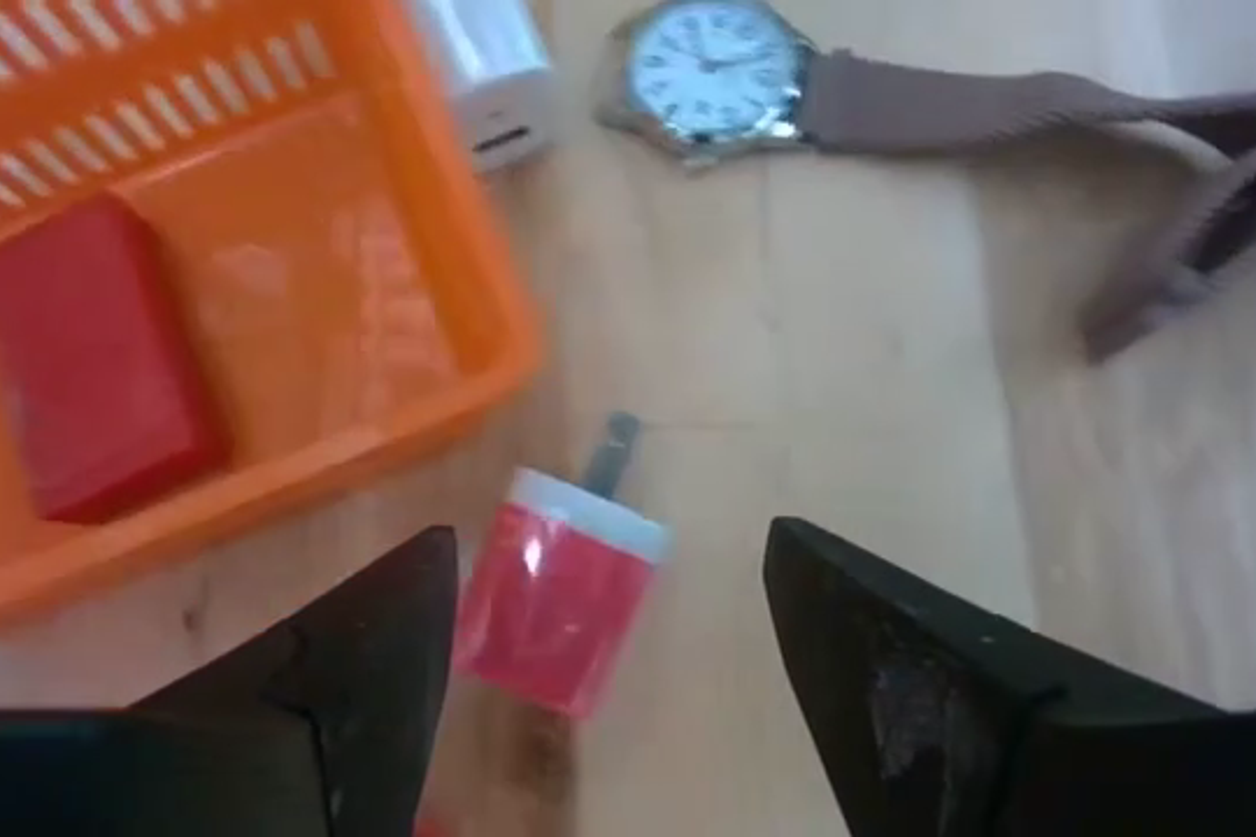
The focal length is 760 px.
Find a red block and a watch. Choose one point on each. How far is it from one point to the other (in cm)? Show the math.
Red block: pixel (119, 438), depth ≈ 14.6 cm
Watch: pixel (724, 89), depth ≈ 16.3 cm
Offset across the image ≈ 14.3 cm
Depth offset = 16.3 - 14.6 = 1.7 cm
Distance = sqrt(offset across the image^2 + depth offset^2) = sqrt(14.3^2 + 1.7^2) = 14.4 cm
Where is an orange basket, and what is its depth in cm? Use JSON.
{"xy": [250, 112], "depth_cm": 17.4}
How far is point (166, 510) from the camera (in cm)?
10.2
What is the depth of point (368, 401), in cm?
16.1
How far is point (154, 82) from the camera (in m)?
0.161
